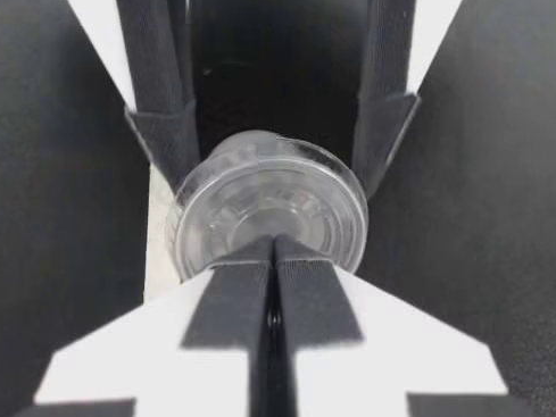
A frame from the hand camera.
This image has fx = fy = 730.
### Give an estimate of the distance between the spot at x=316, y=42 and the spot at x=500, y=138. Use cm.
6.0 centimetres.

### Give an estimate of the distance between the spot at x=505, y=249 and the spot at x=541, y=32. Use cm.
7.1 centimetres.

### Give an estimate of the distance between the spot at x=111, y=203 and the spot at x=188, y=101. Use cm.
5.2 centimetres.

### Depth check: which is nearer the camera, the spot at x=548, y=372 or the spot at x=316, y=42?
The spot at x=548, y=372.

